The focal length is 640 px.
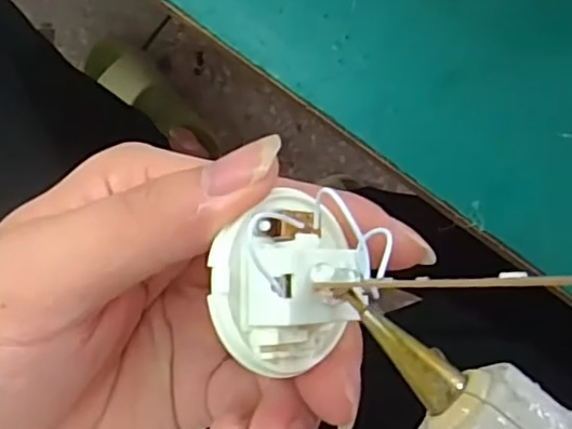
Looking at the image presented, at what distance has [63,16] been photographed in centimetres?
99.7

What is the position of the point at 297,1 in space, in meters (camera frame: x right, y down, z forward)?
(0.005, -0.086, 0.255)

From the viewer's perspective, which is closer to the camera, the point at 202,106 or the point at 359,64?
the point at 359,64

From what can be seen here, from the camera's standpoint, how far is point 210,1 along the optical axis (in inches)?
9.94

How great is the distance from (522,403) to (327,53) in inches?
6.78

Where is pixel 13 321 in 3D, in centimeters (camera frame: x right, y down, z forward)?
(-5.3, 2.1, 13.4)

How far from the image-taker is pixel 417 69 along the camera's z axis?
0.260m

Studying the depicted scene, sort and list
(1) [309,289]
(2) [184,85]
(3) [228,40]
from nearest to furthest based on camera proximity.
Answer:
(1) [309,289] < (3) [228,40] < (2) [184,85]

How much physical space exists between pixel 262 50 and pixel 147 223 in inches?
5.63

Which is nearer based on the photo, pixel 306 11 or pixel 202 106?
pixel 306 11

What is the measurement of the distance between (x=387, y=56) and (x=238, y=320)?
16.2cm

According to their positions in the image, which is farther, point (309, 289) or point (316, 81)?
point (316, 81)

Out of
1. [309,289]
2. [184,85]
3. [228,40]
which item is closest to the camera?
[309,289]

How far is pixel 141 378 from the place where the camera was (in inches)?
6.99

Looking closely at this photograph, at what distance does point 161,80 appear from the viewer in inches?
38.22

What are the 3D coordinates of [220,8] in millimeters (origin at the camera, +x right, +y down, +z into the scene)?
(-26, -82, 253)

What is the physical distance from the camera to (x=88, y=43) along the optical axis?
98.7 centimetres

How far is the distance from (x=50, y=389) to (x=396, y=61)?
17.8 centimetres

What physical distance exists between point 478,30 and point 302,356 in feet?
0.601

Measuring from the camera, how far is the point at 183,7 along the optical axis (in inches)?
9.90

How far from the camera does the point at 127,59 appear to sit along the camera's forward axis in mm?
943

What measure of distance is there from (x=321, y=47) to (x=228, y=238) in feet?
0.483

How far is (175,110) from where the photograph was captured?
994 mm
